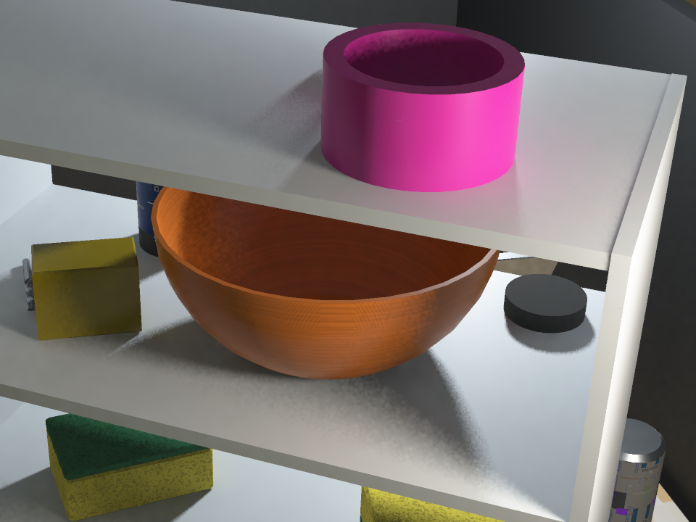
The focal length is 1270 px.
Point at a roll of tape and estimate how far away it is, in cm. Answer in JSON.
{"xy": [420, 118], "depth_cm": 56.7}
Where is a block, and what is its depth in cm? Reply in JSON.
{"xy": [86, 288], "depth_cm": 72.4}
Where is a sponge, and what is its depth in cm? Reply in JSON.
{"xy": [120, 466], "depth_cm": 81.4}
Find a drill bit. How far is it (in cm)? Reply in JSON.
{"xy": [27, 283], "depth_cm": 78.1}
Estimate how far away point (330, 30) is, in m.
0.771
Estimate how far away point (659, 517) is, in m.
1.086
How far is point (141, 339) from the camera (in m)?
0.740
